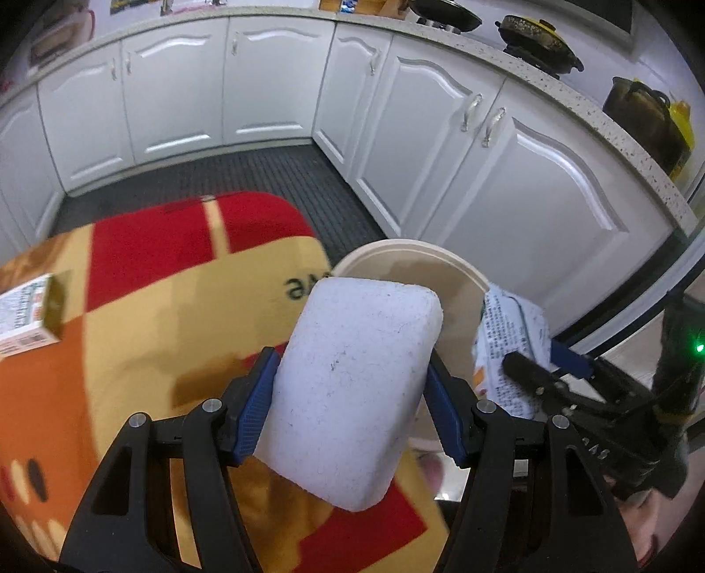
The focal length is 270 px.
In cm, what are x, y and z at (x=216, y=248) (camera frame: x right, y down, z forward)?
(-10.7, -3.2, 19.9)

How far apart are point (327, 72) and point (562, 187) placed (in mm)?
1126

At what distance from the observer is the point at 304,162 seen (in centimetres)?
120.8

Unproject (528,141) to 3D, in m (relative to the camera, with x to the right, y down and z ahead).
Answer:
(0.360, -0.295, 0.397)

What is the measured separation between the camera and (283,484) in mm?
122

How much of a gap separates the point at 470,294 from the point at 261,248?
0.987 feet

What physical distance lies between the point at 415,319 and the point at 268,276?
5.13 inches

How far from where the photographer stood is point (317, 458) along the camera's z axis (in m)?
0.085

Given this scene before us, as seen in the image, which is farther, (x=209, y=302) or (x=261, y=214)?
(x=261, y=214)

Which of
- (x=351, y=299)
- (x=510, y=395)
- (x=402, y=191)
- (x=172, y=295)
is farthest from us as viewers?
(x=402, y=191)

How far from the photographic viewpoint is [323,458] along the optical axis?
0.279ft

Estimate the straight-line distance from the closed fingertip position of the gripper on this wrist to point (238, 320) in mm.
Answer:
86

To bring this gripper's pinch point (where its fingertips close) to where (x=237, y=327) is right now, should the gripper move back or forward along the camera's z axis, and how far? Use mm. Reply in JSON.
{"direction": "forward", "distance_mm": 39}

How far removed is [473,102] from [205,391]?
2.271ft

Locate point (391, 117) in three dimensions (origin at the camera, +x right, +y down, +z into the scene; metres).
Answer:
(0.137, -0.544, 0.734)

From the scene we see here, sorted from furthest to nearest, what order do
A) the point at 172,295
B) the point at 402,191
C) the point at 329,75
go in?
the point at 329,75 > the point at 402,191 > the point at 172,295

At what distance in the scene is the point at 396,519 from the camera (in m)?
0.120

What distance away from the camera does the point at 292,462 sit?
8.8 centimetres

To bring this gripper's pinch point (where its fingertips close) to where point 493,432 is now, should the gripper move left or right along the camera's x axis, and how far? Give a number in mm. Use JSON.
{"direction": "right", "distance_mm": 42}

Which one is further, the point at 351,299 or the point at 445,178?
the point at 445,178

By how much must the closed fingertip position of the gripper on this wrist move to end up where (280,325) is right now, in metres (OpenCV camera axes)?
(-0.046, -0.010, 0.048)

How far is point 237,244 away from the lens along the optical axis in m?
0.207

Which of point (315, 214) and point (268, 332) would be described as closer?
point (268, 332)

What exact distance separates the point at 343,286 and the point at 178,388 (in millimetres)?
123

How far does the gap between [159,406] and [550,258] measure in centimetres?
62.5

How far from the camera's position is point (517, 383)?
0.490ft

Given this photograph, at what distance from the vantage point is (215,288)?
7.11 inches
